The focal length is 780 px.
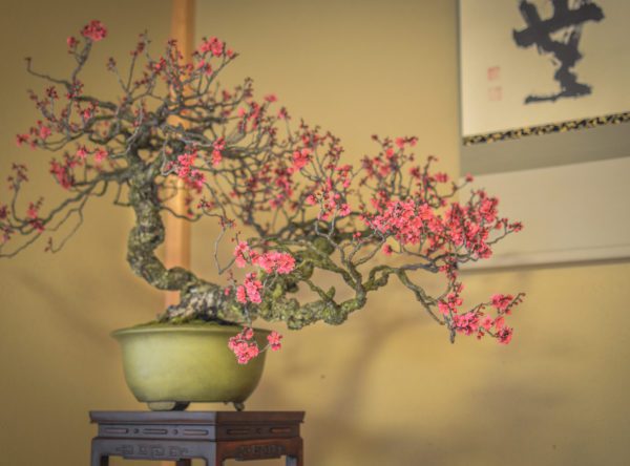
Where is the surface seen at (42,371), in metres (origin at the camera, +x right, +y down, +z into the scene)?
(-0.84, 0.43, 2.42)

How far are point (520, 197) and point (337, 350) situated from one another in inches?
31.6

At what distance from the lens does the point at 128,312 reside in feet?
9.23

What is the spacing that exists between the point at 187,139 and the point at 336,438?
3.83 feet

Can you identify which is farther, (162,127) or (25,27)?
(25,27)

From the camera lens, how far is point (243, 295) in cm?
185

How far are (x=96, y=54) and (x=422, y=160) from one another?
1233 mm

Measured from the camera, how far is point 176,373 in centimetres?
202

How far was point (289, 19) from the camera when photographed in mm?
2939

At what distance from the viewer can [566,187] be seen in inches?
93.4

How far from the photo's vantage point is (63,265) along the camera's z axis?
2539mm

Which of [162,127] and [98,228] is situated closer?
[162,127]

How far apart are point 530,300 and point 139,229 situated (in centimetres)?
120

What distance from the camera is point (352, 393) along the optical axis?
2.63m

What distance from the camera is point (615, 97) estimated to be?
2.35 m

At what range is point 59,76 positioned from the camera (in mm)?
2611

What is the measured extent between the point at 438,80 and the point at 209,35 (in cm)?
97

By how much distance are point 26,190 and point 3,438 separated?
2.48 feet

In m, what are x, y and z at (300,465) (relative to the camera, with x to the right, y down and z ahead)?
(-0.04, 0.64, 2.14)

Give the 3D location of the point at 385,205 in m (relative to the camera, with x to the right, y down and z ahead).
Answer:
(0.20, -0.08, 2.23)
